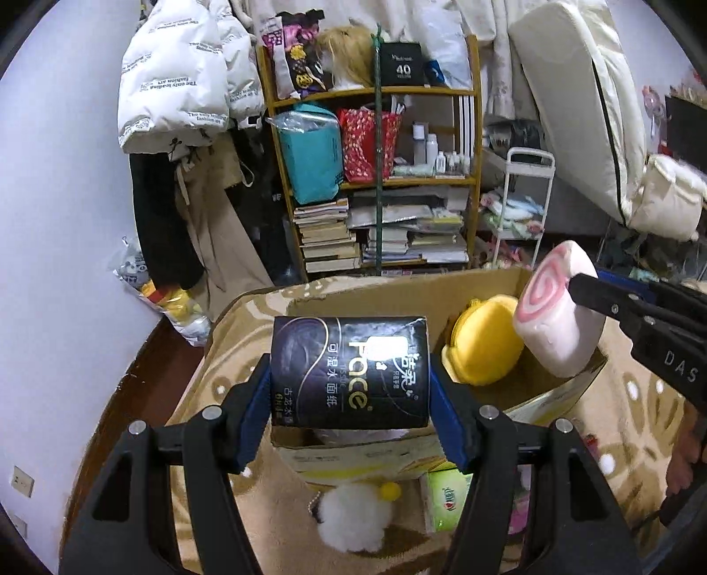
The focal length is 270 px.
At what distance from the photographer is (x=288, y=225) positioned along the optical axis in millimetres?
963

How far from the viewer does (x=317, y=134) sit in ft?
2.33

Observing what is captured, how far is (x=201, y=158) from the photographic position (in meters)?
0.69

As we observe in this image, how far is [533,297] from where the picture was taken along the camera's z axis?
0.504ft

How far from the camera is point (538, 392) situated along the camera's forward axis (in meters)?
0.21

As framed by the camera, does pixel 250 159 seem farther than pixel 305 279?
No

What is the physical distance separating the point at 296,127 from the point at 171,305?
728mm

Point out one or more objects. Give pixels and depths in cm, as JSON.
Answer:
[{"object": "white cart", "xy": [522, 208], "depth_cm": 78.2}, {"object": "beige patterned blanket", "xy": [229, 354], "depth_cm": 35.6}, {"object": "white fluffy ball", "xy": [353, 517], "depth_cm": 13.9}, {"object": "yellow plush", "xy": [484, 345], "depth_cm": 22.9}, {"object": "dark tissue pack", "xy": [351, 372], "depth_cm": 10.0}, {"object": "green tissue pack", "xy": [446, 499], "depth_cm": 14.8}]

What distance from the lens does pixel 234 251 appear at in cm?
89.6

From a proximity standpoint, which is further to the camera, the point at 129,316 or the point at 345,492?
the point at 129,316

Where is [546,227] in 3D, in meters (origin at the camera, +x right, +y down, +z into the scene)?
(1.080, -0.333, 1.189)

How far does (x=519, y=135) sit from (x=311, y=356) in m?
0.89

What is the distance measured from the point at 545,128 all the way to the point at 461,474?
118.7 cm

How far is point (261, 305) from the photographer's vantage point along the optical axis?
1.463 feet

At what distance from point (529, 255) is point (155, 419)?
175.8 cm

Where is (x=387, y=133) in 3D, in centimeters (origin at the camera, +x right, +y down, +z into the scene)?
(11.9, -48.9, 76.0)

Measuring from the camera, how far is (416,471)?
0.562 feet

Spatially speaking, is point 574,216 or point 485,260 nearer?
point 485,260
